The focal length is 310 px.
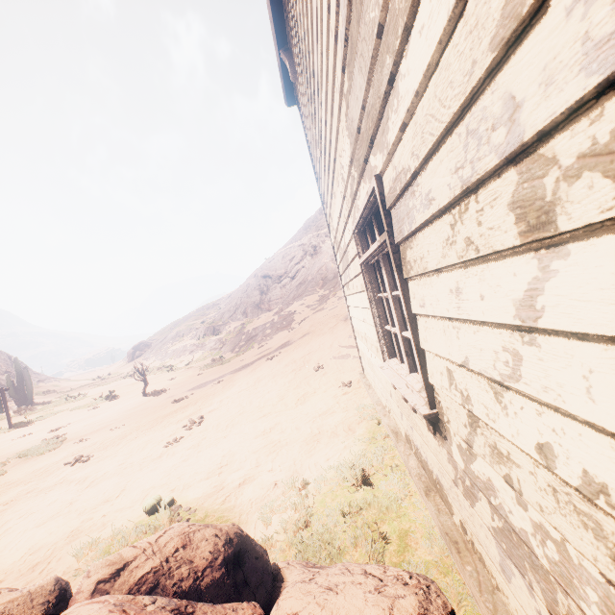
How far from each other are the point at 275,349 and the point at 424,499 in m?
13.8

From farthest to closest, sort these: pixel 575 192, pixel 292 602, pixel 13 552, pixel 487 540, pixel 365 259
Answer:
pixel 13 552, pixel 365 259, pixel 292 602, pixel 487 540, pixel 575 192

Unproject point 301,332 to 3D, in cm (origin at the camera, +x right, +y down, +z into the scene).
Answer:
(-34, 139, 1673)

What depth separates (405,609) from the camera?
6.00 feet

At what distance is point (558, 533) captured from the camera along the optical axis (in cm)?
91

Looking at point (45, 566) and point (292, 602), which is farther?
point (45, 566)

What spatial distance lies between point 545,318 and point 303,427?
23.1 feet

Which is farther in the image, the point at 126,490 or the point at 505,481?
the point at 126,490

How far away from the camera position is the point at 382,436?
18.9 ft

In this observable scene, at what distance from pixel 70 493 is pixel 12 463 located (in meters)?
5.21

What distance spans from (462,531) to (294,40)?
600cm

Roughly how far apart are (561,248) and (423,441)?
215cm

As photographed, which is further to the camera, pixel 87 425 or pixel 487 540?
pixel 87 425

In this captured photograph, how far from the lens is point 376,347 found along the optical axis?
3.84 meters

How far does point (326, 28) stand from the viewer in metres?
2.28

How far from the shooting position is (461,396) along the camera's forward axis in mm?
1413

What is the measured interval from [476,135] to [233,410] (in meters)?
9.77

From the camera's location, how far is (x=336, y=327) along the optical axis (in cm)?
1466

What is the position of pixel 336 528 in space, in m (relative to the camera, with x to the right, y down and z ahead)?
(0.34, 2.57, 3.59)

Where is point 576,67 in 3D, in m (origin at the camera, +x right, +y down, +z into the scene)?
(0.46, -0.41, 0.53)

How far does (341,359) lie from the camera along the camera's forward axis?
11477mm

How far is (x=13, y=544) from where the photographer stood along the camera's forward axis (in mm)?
5160

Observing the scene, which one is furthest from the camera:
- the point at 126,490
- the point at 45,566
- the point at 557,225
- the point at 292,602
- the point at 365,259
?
the point at 126,490
